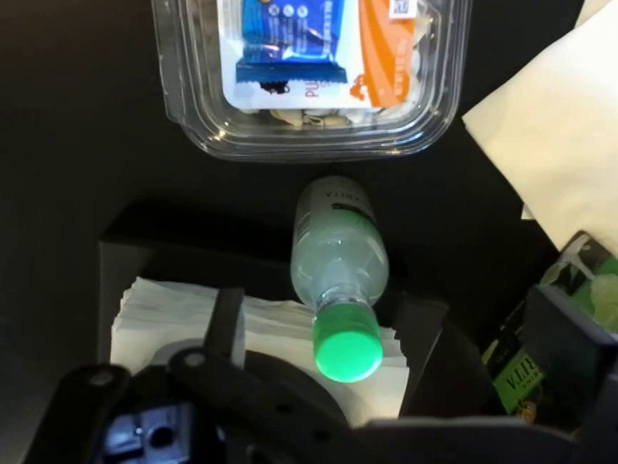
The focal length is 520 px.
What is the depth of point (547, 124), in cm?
31.2
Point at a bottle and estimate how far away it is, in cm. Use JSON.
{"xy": [338, 267], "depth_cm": 22.2}
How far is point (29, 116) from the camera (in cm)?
32.7
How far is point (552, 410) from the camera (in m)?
0.289
